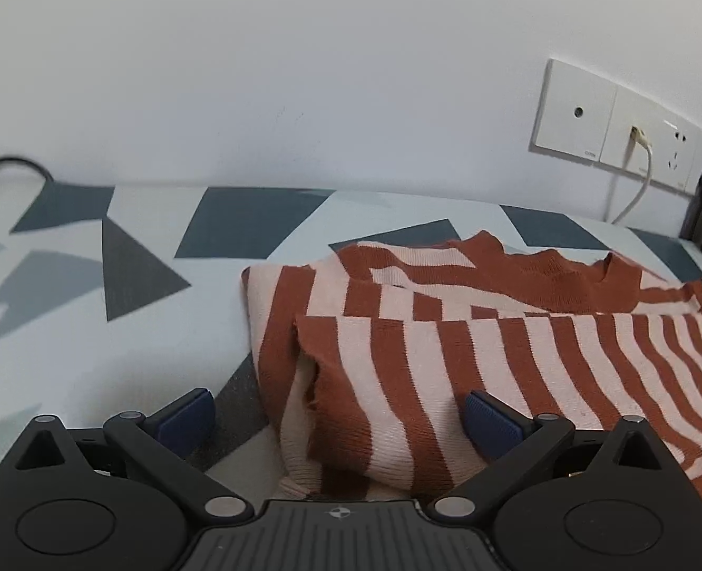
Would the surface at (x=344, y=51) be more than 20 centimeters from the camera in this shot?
Yes
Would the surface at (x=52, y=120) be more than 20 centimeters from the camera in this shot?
Yes
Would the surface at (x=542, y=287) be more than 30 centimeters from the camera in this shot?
No
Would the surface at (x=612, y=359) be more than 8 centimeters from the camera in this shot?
Yes
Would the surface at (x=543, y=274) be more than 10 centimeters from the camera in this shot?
Yes
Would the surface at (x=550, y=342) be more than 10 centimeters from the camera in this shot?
Yes
